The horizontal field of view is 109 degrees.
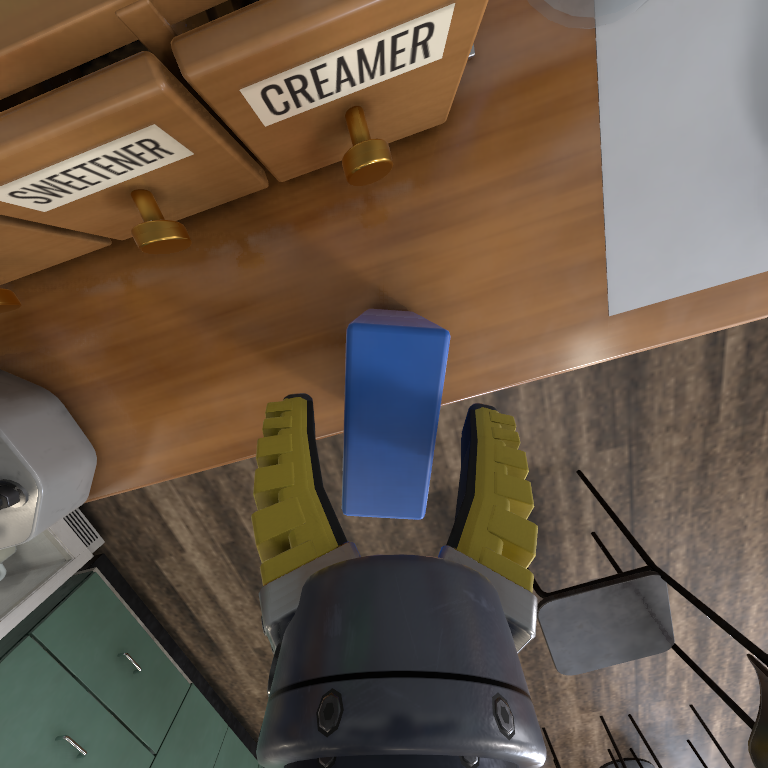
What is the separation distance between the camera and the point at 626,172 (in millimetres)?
191

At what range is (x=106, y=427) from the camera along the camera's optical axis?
0.827 ft

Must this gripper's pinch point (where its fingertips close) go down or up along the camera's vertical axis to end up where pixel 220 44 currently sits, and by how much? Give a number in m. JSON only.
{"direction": "up", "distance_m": 0.137}

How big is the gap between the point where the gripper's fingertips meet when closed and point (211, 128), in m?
0.159

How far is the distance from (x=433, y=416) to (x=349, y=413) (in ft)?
0.113

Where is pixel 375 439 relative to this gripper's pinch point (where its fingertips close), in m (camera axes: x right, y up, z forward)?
(-0.007, -0.002, -0.005)

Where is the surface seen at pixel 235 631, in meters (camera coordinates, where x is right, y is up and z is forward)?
(-0.848, -1.414, 1.560)

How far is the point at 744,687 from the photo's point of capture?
5.626ft

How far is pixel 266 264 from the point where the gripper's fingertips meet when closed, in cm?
17.2

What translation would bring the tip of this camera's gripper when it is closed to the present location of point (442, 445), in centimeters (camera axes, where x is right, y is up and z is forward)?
(25.2, -24.7, 107.1)

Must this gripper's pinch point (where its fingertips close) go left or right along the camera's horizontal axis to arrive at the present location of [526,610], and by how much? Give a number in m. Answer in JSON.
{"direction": "right", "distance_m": 0.027}

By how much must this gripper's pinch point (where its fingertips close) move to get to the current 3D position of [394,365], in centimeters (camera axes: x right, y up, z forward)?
(0.1, 2.9, -1.5)

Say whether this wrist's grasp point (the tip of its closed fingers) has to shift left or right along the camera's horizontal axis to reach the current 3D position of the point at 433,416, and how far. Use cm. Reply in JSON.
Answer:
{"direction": "right", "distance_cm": 1.7}

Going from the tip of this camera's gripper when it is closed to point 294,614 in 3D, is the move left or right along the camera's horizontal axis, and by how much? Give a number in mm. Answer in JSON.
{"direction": "left", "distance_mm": 21}

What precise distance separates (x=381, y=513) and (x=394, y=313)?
11.6 centimetres

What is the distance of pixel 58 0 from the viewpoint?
82 millimetres

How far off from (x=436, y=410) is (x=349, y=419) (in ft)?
0.118

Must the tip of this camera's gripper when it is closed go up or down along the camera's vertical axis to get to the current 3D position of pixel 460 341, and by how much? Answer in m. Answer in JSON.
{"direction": "up", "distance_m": 0.057}

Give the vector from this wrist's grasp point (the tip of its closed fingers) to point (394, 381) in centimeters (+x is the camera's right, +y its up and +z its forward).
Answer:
(0.1, 2.3, -1.3)

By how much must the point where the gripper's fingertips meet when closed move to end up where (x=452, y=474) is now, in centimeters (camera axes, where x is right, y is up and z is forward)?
(30.7, -38.8, 111.6)
